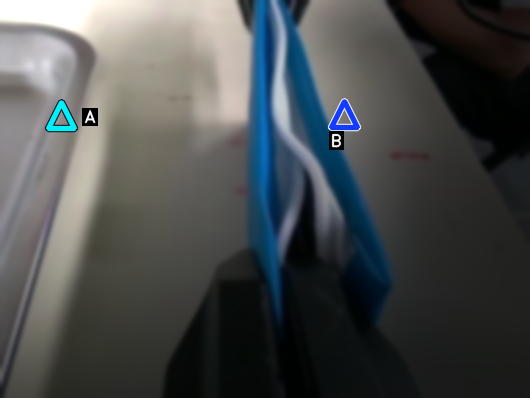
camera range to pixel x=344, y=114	27 centimetres
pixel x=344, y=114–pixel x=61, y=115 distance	15 centimetres
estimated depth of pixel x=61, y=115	20 centimetres
